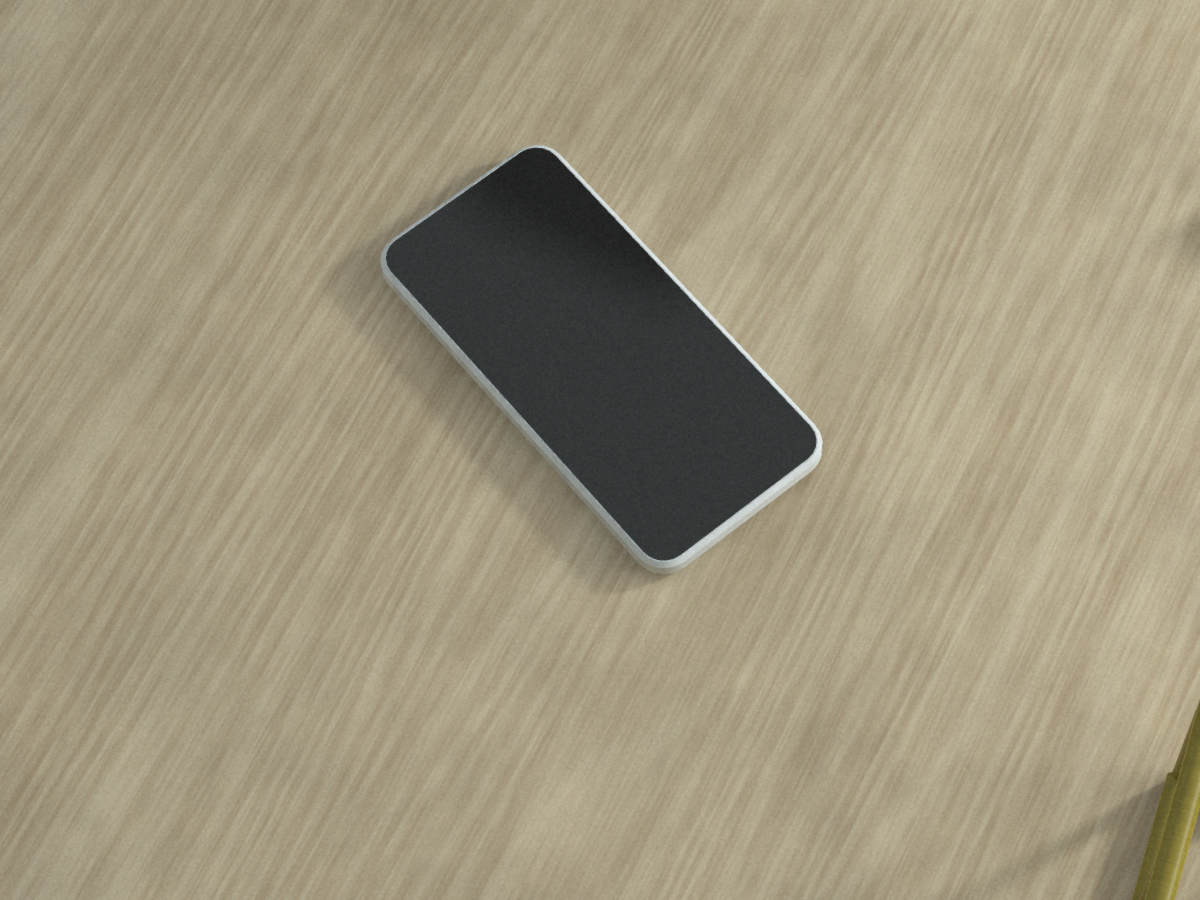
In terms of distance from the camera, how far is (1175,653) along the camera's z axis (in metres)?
1.088

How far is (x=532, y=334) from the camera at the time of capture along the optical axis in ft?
3.719

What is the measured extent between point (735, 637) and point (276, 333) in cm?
19.1

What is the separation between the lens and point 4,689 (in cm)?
109.1

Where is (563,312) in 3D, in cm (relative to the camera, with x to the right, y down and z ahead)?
(-1.2, -4.6, 113.7)

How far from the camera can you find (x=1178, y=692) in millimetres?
1082

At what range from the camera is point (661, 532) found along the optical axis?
1101mm

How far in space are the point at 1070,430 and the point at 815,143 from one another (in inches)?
5.47

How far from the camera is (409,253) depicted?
3.767 ft

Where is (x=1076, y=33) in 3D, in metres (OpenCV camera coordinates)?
(0.168, -0.147, 1.191)

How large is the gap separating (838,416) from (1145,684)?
0.136m

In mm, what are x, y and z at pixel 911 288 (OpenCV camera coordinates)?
(106, -55, 1148)

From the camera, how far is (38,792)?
107.5cm

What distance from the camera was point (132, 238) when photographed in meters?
1.162

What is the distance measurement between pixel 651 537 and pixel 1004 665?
12.2 centimetres

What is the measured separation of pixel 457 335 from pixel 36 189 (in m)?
0.161

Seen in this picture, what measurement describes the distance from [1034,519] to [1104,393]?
53mm

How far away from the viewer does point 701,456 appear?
1.113m
